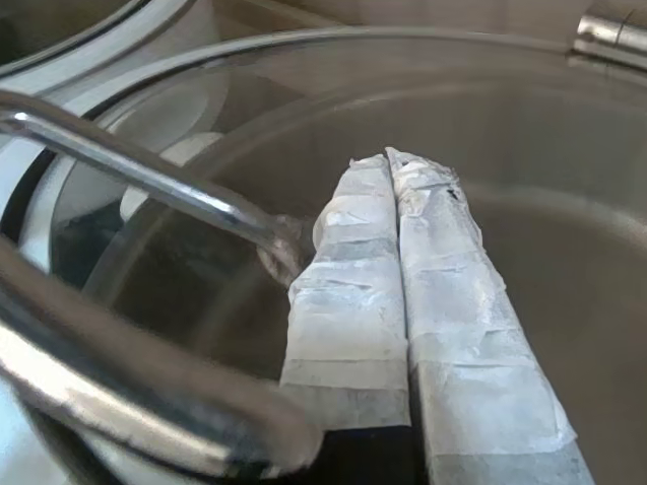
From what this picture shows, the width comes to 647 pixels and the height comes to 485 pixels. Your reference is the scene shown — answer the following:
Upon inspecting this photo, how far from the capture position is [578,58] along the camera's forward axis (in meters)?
0.329

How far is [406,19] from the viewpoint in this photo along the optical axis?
562 millimetres

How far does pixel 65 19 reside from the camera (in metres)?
0.601

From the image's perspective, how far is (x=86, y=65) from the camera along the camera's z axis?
1.347ft

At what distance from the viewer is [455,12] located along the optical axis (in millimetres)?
522

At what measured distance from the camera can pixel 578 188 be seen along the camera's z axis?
12.86 inches

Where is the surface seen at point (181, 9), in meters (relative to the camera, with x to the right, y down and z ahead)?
(-0.103, -0.168, 0.460)

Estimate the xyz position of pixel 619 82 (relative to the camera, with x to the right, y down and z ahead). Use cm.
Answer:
(14.8, -8.0, 31.5)

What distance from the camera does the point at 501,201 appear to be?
337 mm

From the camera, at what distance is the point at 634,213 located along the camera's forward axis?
0.315 m

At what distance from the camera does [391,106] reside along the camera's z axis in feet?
1.078
